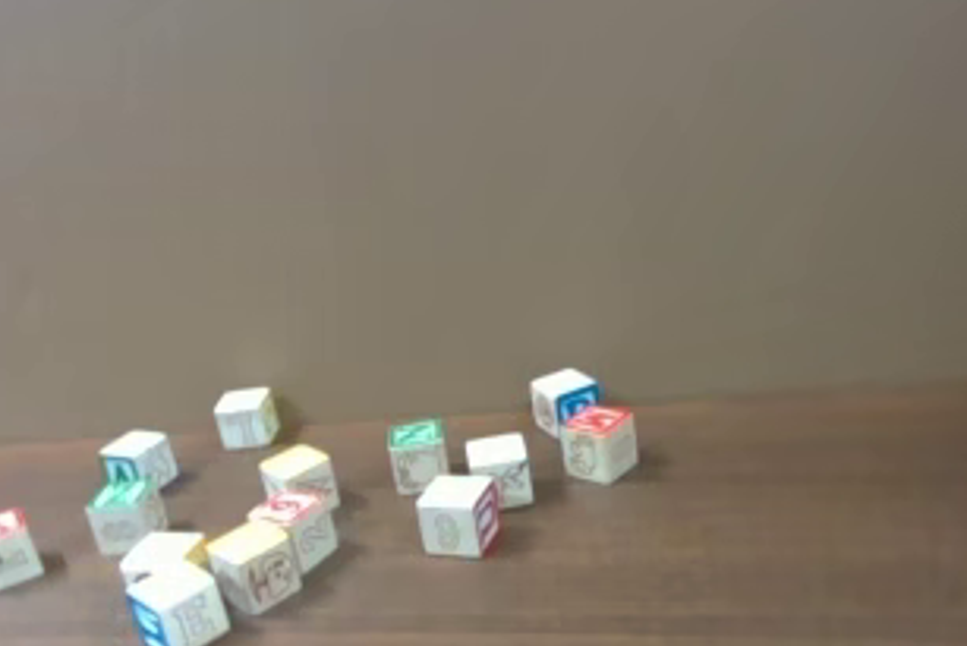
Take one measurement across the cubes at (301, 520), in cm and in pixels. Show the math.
Actual size ~ 4.0 cm
Endpoints: (276, 495), (331, 550)
Apparent size = sqrt((331 - 276)**2 + (550 - 495)**2) = 78 px
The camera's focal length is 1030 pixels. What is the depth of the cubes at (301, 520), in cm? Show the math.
Depth = focal length * actual size / apparent size = 1030 * 4.0 / 78 = 52.8 cm
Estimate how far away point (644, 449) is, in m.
0.578
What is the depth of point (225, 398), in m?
0.670
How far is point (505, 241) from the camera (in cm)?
61.0
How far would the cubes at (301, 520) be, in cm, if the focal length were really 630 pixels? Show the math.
Depth = focal length * actual size / apparent size = 630 * 4.0 / 78 = 32.3 cm
